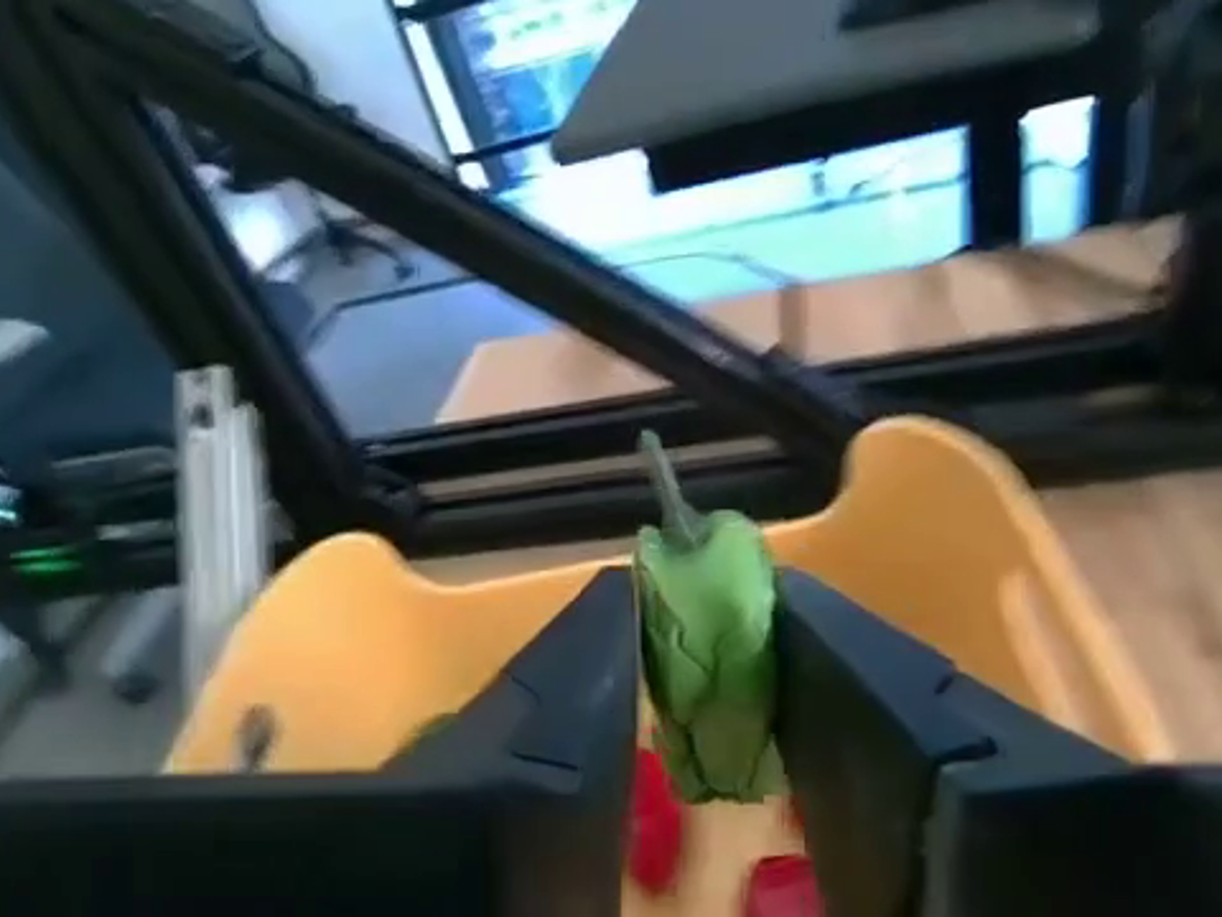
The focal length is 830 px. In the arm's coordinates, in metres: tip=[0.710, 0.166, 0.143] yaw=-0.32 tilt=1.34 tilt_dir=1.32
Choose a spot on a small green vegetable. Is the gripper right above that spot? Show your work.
Small green vegetable: at (709, 635)
Spot straight below the gripper: (719, 604)
Offset right in the image ≈ 0.000 m
Offset up in the image ≈ -0.012 m
Image right, in the arm's axes = (cos(yaw), sin(yaw)) = (cos(-0.32), sin(-0.32)) = (0.949, -0.315)
Image up, in the arm's axes = (-sin(yaw), cos(yaw)) = (0.315, 0.949)
Move = offset right × image right + offset up × image up = 0.000 × (0.949, -0.315) + (-0.012) × (0.315, 0.949) = (-0.004, -0.011) m
New position = tip + move = (0.710, 0.166) + (-0.004, -0.011) = (0.706, 0.155) m
Length of the move = √((-0.004)² + (-0.011)²) = 0.012 m
Lined up (within 0.02 m)? 0.012 < 0.02, so yes
